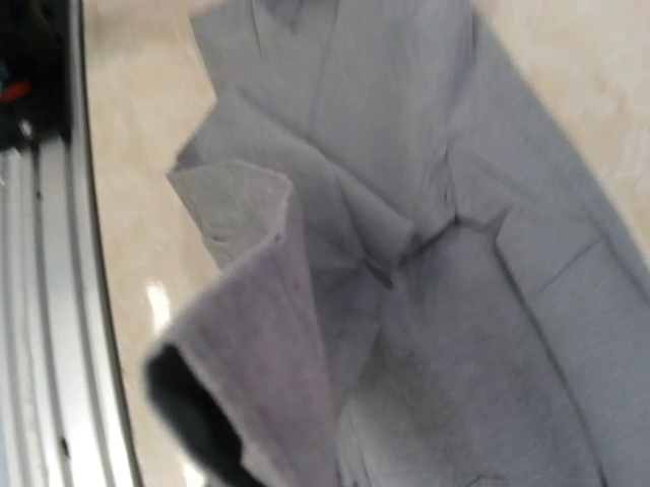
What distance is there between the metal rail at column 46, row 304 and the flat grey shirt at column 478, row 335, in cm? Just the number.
29.4
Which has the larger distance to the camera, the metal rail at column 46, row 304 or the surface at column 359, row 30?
surface at column 359, row 30
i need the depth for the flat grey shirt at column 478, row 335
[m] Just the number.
0.306
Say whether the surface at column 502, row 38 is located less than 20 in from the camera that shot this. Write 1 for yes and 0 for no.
1
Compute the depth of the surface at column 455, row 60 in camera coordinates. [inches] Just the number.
14.8
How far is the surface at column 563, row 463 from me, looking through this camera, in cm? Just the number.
27.3
